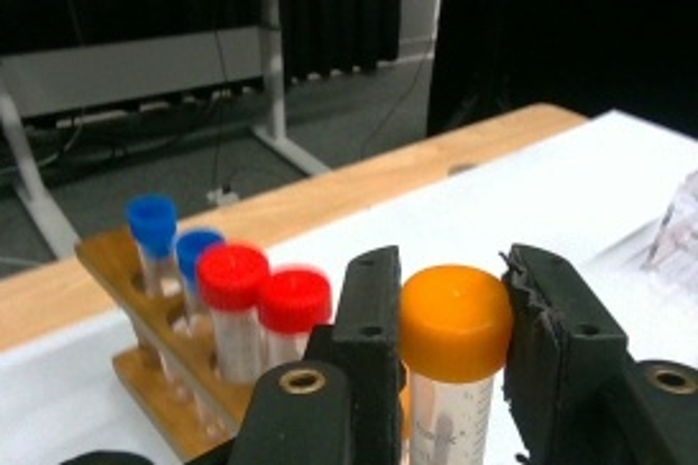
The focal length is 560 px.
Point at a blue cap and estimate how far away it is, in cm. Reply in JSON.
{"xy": [152, 208], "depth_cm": 20.2}
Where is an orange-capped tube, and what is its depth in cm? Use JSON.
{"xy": [456, 305], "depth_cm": 9.1}
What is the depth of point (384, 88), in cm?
249.8
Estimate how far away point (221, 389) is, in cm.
18.4
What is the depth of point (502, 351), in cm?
9.1
